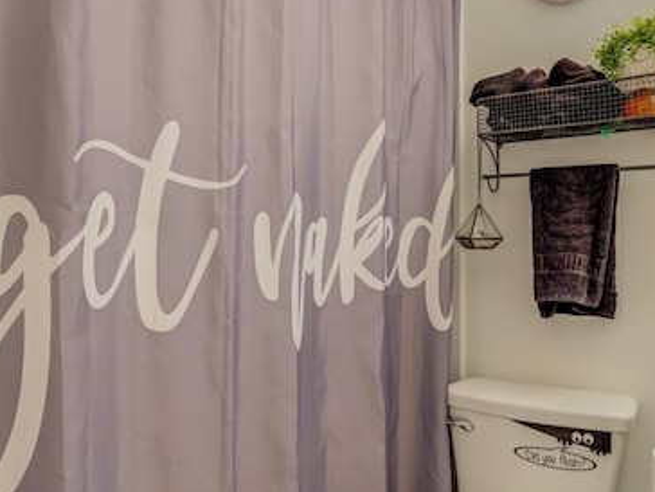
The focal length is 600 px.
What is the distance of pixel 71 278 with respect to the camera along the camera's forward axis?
1.00 meters

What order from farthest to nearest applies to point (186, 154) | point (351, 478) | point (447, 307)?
point (447, 307), point (351, 478), point (186, 154)

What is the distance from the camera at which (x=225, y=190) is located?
123cm

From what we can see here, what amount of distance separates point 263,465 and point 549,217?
38.7 inches

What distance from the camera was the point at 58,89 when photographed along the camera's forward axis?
954 mm

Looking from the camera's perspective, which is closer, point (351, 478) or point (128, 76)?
point (128, 76)

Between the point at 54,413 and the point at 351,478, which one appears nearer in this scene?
the point at 54,413

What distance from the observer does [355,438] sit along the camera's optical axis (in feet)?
5.12

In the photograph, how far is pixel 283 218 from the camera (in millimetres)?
1332

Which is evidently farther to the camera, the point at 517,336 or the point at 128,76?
the point at 517,336

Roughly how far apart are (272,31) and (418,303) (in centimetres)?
88

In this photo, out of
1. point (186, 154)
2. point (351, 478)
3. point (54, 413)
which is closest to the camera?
point (54, 413)

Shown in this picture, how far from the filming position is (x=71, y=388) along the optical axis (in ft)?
3.27

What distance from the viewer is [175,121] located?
1.15 m

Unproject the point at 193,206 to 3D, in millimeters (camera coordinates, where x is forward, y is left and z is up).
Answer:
(1187, 259, 79)

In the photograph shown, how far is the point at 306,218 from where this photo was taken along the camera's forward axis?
57.1 inches

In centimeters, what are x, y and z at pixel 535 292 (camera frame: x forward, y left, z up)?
(167, -58, -13)

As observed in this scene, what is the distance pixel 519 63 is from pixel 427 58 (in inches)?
11.3

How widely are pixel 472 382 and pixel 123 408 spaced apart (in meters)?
1.06

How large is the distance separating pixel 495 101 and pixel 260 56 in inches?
28.5

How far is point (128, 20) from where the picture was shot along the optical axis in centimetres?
109

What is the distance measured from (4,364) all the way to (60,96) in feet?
1.37

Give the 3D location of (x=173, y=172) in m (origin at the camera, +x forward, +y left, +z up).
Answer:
(1.15, 0.29, 0.14)
